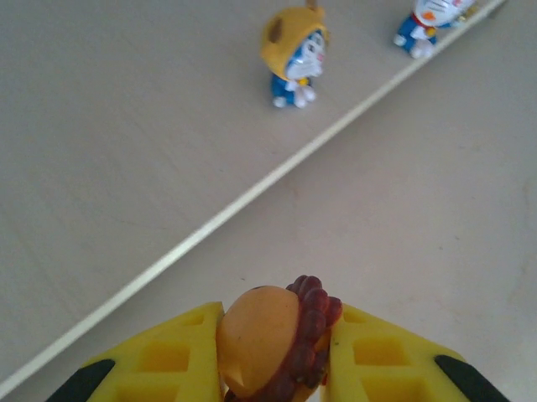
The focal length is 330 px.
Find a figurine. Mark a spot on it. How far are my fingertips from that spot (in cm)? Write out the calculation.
Where the fingertips would meet: pixel (274, 323), depth ≈ 9.4 cm
Figurine: pixel (295, 35), depth ≈ 13.0 cm
Ahead = object depth − fingertip depth = 13.0 − 9.4 = 3.6 cm
Right of the fingertips ≈ 0.9 cm
Down from the fingertips ≈ -10.0 cm
Total distance = √(ahead² + right² + down²) = √(3.6² + 0.9² + (-10.0)²) = 10.7 cm
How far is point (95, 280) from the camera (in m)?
0.13
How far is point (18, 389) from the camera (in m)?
0.17
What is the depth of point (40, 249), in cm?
13.5
